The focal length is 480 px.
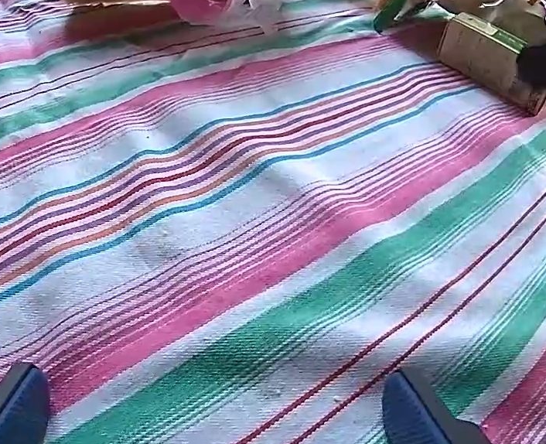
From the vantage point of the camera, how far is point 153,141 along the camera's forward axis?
0.172 meters

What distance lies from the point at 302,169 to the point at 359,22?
0.164 m

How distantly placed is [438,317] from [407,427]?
44 millimetres

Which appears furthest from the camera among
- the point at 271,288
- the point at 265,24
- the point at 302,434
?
the point at 265,24

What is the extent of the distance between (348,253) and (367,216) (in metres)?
0.019

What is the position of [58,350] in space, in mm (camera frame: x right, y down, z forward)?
(-54, 33, 110)

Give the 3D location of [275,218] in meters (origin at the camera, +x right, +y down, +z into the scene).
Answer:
(0.001, -0.001, 0.152)

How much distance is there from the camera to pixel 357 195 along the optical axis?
166 millimetres

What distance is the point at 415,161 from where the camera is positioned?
18.6 cm

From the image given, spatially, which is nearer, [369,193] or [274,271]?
[274,271]

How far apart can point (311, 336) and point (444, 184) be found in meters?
0.092

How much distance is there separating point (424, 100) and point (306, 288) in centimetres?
13.6

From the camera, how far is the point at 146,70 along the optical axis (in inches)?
8.23

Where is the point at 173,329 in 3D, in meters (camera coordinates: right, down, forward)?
(-0.026, 0.028, 0.119)

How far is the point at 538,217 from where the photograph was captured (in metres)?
0.175

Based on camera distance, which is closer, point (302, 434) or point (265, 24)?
point (302, 434)

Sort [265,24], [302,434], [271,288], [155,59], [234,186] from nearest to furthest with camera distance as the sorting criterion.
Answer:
[302,434] → [271,288] → [234,186] → [155,59] → [265,24]

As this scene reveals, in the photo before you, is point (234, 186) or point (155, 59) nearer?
point (234, 186)

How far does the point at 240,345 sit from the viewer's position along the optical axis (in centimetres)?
11.8

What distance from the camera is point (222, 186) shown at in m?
0.160

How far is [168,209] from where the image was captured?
14.8 centimetres

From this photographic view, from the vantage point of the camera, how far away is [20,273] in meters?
0.123

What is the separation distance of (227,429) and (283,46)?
0.200 m
